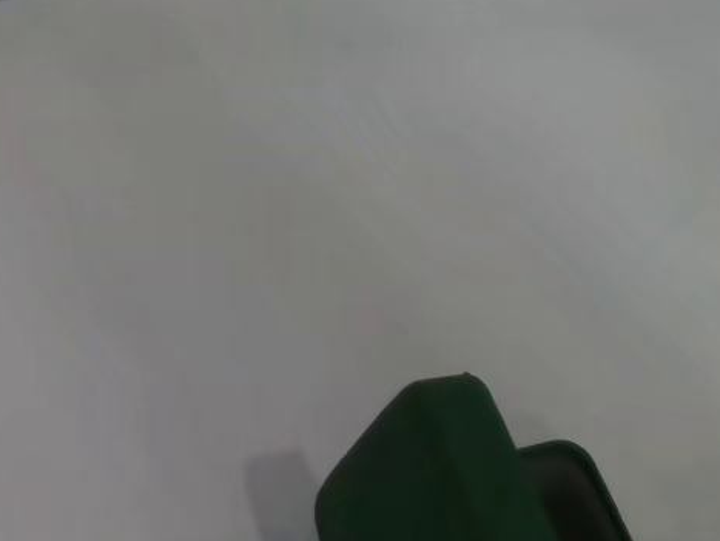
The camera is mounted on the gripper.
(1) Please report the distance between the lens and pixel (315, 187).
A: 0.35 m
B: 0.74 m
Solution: A
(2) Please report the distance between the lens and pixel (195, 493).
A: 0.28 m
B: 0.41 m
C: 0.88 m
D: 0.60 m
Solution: A
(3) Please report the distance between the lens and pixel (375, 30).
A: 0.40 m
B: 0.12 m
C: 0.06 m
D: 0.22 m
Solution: A
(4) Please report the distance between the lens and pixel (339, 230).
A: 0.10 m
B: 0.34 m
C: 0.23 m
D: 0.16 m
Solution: B
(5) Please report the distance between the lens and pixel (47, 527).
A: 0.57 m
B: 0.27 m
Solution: B
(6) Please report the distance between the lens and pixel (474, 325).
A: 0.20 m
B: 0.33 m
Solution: B
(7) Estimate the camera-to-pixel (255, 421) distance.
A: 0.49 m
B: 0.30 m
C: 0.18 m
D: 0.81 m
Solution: B
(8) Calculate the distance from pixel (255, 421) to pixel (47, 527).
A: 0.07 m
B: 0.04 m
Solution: A
